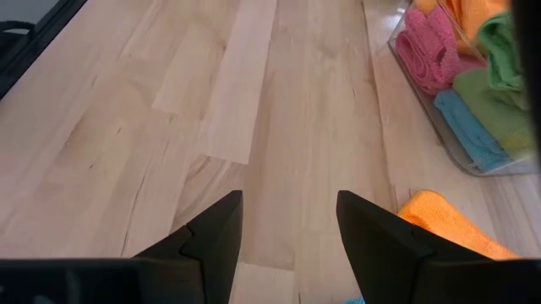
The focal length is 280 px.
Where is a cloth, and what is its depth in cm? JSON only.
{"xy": [489, 156], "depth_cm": 29.3}
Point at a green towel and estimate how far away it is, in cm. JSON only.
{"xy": [504, 119], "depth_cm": 27.3}
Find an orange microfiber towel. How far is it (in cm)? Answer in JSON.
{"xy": [427, 211], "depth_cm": 24.4}
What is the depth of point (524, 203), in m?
0.30
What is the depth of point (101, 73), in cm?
24.4
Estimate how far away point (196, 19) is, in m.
0.32
